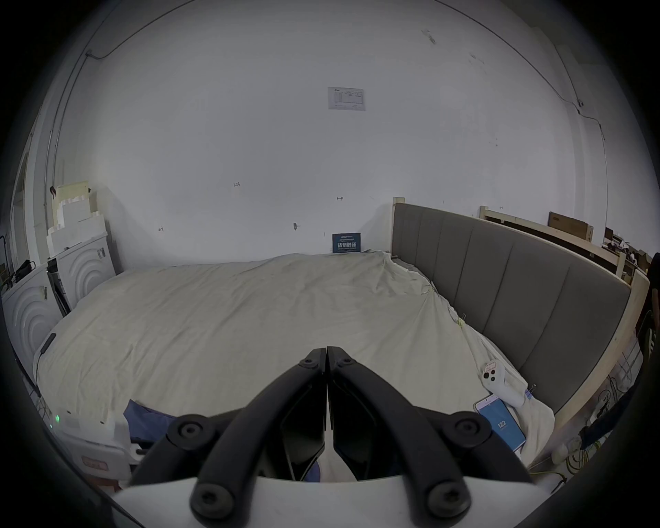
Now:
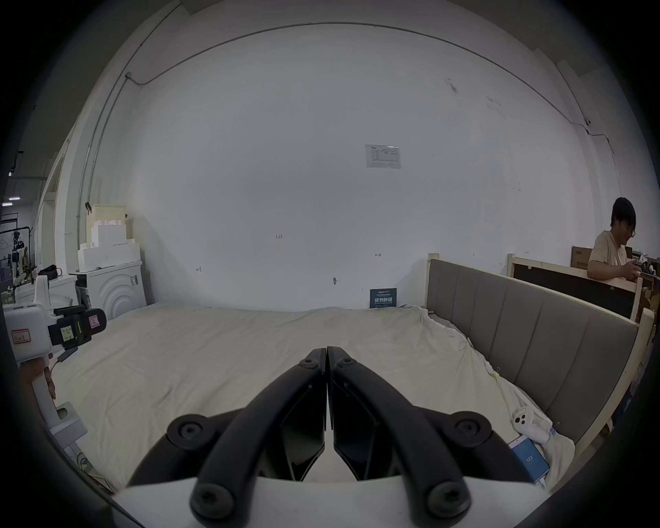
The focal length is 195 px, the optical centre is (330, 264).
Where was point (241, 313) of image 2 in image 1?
[203, 267]
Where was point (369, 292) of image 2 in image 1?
[332, 237]
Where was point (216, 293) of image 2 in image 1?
[179, 251]
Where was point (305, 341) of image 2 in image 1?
[261, 287]
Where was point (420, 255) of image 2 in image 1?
[384, 200]
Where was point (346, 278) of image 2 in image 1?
[307, 223]
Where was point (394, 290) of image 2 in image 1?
[358, 235]
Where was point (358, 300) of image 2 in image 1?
[320, 245]
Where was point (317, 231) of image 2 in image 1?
[275, 176]
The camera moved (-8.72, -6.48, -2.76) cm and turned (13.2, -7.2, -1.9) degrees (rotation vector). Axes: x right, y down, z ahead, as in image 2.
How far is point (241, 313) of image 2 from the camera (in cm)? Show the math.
Same point in image 1: (203, 267)
Lens distortion: too large to triangulate
Depth by eye: about 109.9 cm
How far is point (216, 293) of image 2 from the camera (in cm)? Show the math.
Same point in image 1: (179, 251)
Lens distortion: too large to triangulate
Depth by eye: about 123.1 cm
